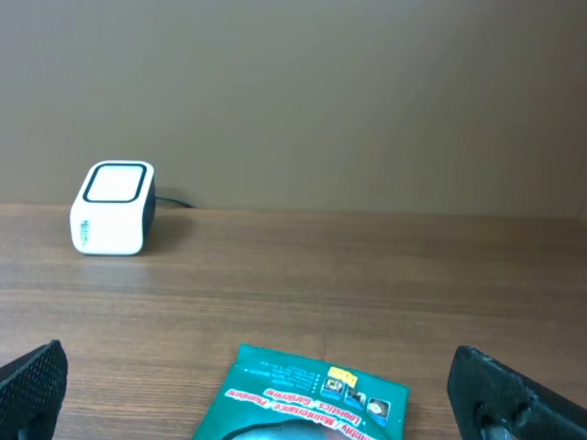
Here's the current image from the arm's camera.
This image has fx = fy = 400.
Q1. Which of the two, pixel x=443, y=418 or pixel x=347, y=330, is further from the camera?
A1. Pixel x=347, y=330.

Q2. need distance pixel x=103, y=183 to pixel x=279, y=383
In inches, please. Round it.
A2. 14 inches.

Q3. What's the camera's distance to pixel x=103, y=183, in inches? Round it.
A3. 20 inches.

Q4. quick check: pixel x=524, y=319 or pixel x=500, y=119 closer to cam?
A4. Pixel x=524, y=319.

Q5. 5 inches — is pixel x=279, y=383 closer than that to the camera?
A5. No.

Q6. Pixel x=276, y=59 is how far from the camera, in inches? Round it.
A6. 21 inches.

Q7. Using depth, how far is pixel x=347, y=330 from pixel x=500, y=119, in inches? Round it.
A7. 16 inches.

